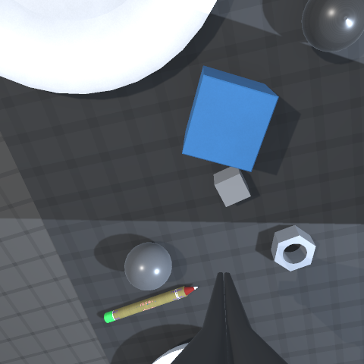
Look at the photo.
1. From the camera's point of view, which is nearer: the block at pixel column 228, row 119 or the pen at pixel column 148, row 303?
The block
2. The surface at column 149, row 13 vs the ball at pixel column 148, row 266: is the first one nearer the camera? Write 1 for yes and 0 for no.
1
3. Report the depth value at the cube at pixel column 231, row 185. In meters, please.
~0.266 m
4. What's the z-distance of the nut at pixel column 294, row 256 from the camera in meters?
~0.305 m
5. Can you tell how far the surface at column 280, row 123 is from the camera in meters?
~0.266 m
